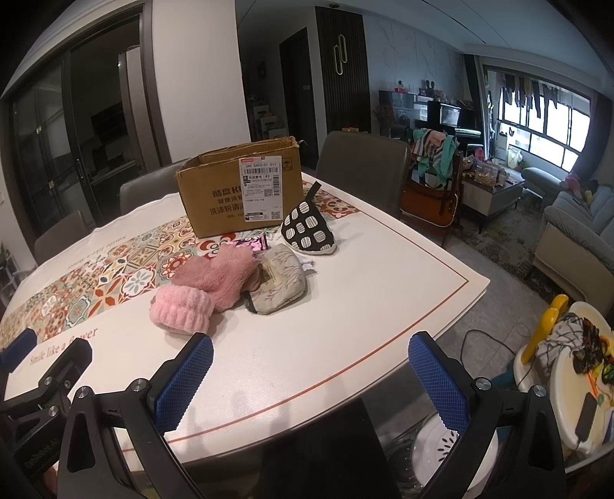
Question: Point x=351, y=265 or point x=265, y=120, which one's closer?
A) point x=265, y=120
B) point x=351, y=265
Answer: B

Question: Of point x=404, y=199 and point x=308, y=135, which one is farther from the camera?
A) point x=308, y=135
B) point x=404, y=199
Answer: A

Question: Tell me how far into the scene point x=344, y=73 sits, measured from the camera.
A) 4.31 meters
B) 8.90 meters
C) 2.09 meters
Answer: C

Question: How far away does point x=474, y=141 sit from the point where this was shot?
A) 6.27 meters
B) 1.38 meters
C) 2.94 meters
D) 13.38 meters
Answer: C

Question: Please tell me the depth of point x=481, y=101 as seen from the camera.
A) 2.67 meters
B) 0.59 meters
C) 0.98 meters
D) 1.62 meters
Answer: A

